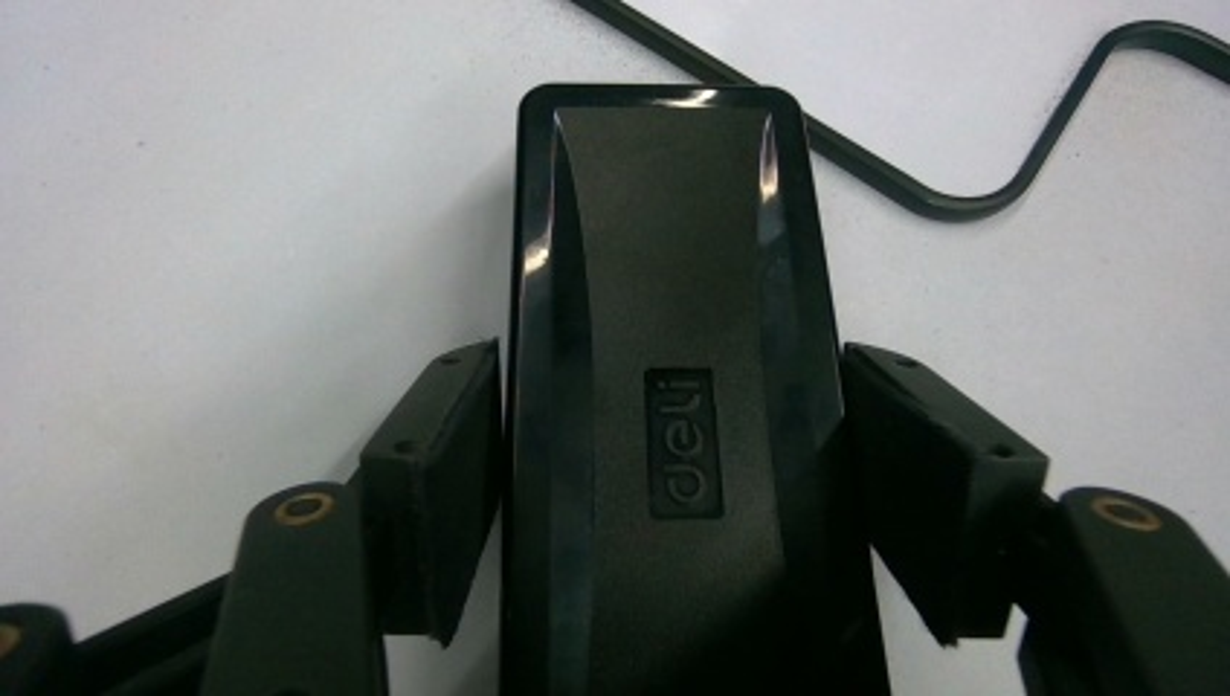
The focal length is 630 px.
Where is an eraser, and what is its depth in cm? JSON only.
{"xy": [668, 392], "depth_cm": 8.2}
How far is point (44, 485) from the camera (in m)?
0.114
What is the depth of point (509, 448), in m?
0.082
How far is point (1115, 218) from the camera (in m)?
0.139
